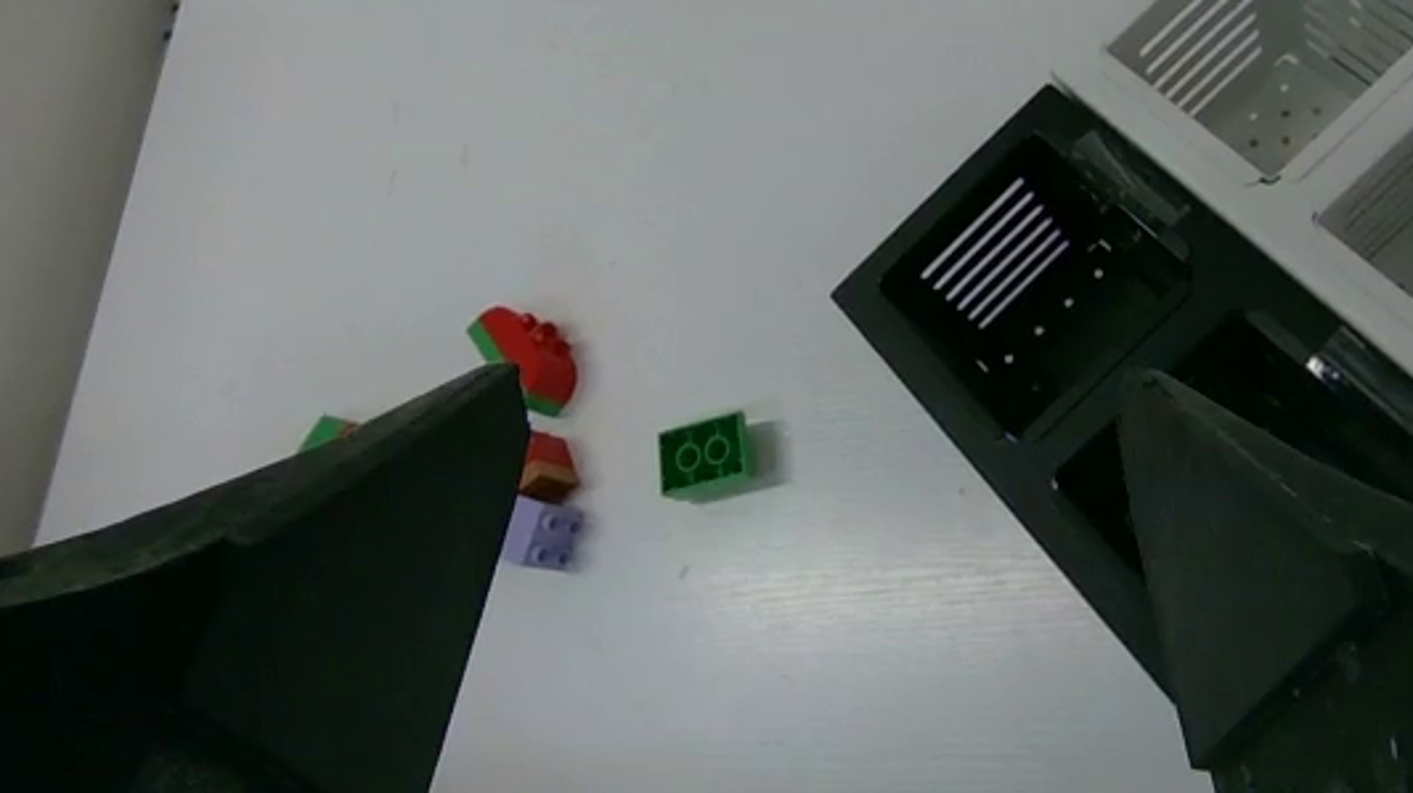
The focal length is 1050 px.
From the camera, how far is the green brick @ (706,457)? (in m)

Approximately 0.494 metres.

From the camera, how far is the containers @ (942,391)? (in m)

Approximately 0.333 metres.

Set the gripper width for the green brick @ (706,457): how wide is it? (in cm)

The green brick @ (706,457): about 3.3 centimetres.

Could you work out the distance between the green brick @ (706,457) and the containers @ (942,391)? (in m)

roughly 0.196 metres

